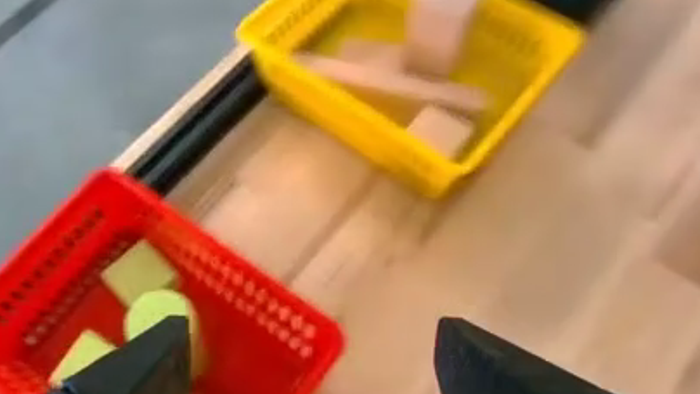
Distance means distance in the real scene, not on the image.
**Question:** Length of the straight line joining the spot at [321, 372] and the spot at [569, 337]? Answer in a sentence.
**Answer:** The direct distance between the spot at [321, 372] and the spot at [569, 337] works out to 14.0 centimetres.

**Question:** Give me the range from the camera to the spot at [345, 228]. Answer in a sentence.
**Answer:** Along the camera's viewing axis, the spot at [345, 228] is 32.4 centimetres out.

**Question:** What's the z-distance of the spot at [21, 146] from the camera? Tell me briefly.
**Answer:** The spot at [21, 146] sits 126.8 centimetres from the camera.

